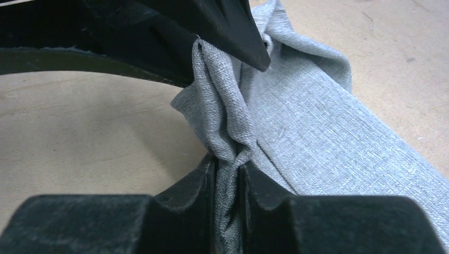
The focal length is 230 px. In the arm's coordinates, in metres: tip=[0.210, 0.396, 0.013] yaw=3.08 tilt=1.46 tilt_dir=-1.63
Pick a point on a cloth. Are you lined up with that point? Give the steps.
Cloth: pixel (317, 137)
Spot straight below the gripper: (226, 154)
Offset right in the picture ≈ 0.061 m
Offset up in the picture ≈ 0.012 m
Picture right, in the arm's axes = (cos(yaw), sin(yaw)) = (cos(3.08), sin(3.08)) = (-0.998, 0.062)
Picture up, in the arm's axes = (-sin(yaw), cos(yaw)) = (-0.062, -0.998)
Move = offset right * picture right + offset up * picture up = 0.061 * (-0.998, 0.062) + 0.012 * (-0.062, -0.998) = (-0.062, -0.008) m
Target = tip + move = (0.210, 0.396) + (-0.062, -0.008) = (0.148, 0.388) m
Length of the move = sqrt((-0.062)^2 + (-0.008)^2) = 0.063 m
Lined up (within 0.02 m)? 0.063 >= 0.02, so no
